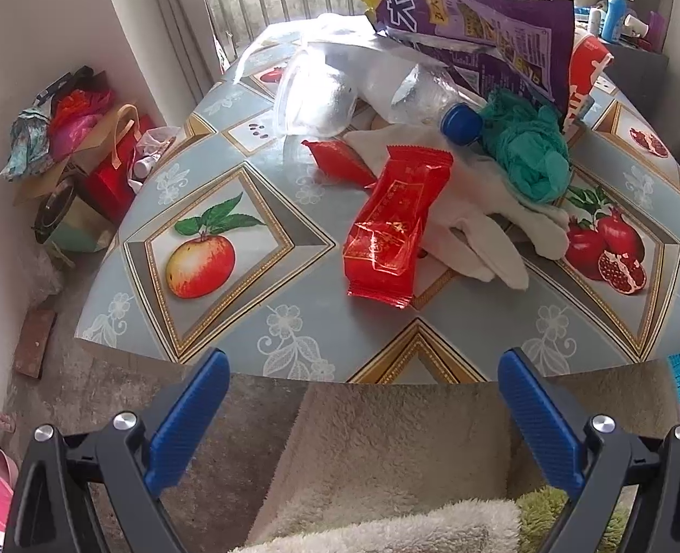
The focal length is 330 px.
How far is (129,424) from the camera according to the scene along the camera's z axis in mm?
66

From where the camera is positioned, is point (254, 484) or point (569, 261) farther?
point (254, 484)

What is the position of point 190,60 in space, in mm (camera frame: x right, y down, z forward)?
(-629, -867, 1050)

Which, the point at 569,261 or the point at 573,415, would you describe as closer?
the point at 573,415

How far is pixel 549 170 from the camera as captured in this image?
17.1 centimetres

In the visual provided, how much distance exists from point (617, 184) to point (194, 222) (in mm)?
364

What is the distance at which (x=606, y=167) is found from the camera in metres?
0.22

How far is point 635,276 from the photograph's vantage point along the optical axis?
165mm

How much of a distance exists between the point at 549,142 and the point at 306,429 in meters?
0.27

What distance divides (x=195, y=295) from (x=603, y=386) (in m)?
0.32

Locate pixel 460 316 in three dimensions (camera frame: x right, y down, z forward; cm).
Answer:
(6.9, 2.4, 18.2)

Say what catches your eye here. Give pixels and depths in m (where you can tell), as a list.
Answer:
- big purple bag (474,27): 0.189 m
- blue cap (460,123): 0.226 m
- fruit-patterned table (263,325): 0.196 m
- crumpled green bag (528,154): 0.174 m
- smaller red packet (341,160): 0.253 m
- clear cup (314,97)

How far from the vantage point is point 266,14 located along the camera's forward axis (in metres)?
1.75

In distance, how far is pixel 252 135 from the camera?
305 mm

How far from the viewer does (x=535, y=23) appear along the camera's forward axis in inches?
4.63

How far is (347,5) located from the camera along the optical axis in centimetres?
168.4

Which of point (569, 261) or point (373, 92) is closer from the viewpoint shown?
point (569, 261)

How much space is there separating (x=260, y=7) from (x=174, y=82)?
1267 millimetres
